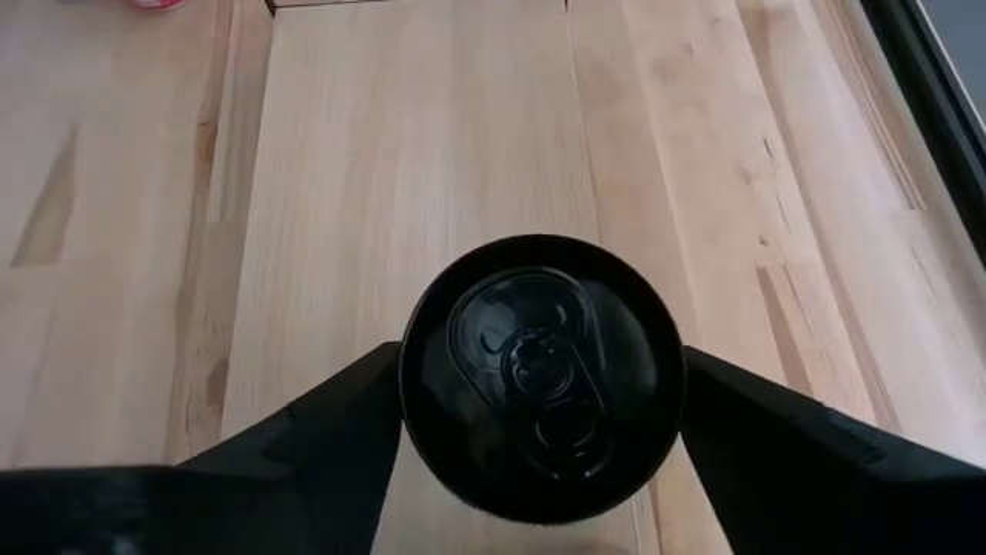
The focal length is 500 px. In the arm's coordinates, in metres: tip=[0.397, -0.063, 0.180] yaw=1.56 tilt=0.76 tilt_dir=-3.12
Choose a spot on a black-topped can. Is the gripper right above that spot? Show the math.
Black-topped can: pixel (543, 375)
Spot straight below the gripper: (550, 362)
Offset right in the picture ≈ -0.002 m
Offset up in the picture ≈ -0.006 m
Picture right, in the arm's axes = (cos(yaw), sin(yaw)) = (cos(1.56), sin(1.56)) = (0.011, 1.000)
Picture up, in the arm's axes = (-sin(yaw), cos(yaw)) = (-1.000, 0.011)
Move = offset right · picture right + offset up · picture up = -0.002 · (0.011, 1.000) + (-0.006) · (-1.000, 0.011) = (0.006, -0.002) m
Target = tip + move = (0.397, -0.063) + (0.006, -0.002) = (0.403, -0.065) m
Distance to move = √(0.006² + (-0.002)²) = 0.006 m
Lined up (within 0.02 m)? 0.006 < 0.02, so yes
